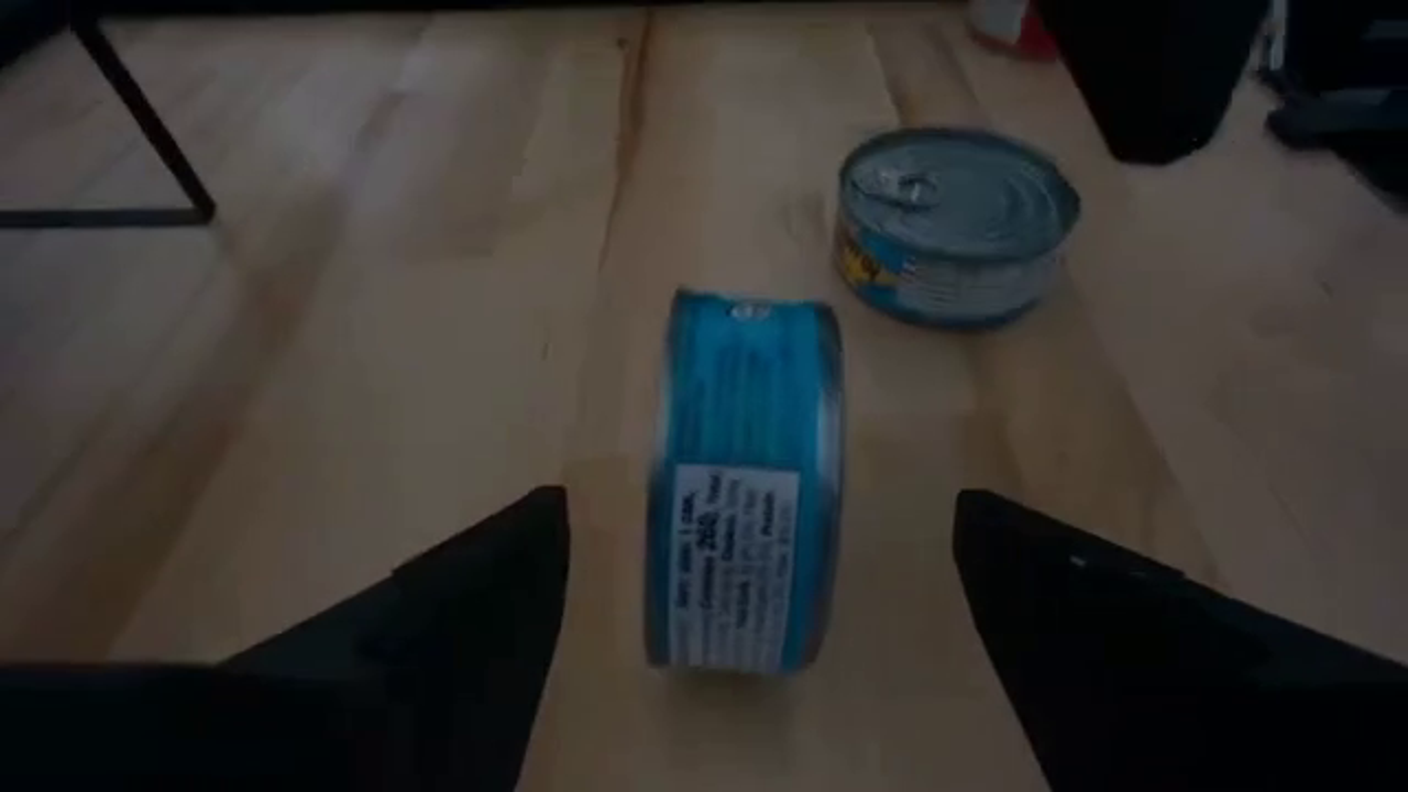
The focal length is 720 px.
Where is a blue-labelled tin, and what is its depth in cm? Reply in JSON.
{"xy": [744, 471], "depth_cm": 12.6}
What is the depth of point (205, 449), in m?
0.23
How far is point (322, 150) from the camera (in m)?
0.36
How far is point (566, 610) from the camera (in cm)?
19.1
